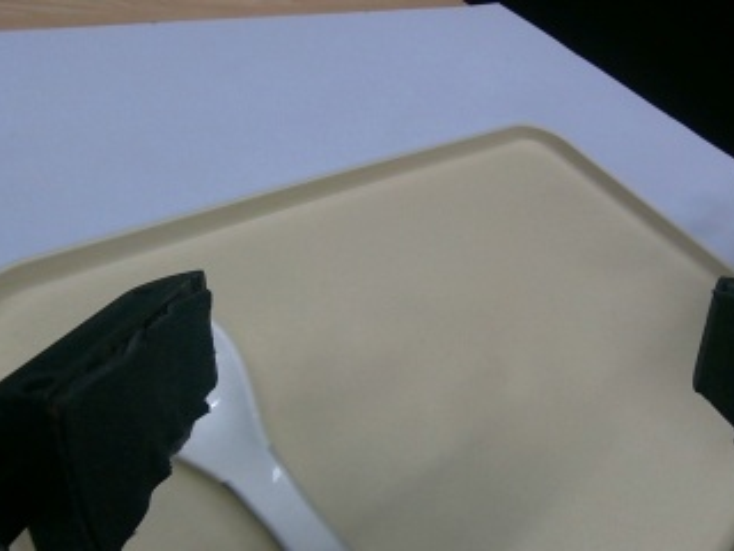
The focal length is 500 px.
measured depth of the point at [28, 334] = 20.2 cm.
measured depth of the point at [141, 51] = 35.5 cm.
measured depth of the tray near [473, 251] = 28.5 cm.
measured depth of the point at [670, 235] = 32.7 cm.
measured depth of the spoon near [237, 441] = 18.9 cm.
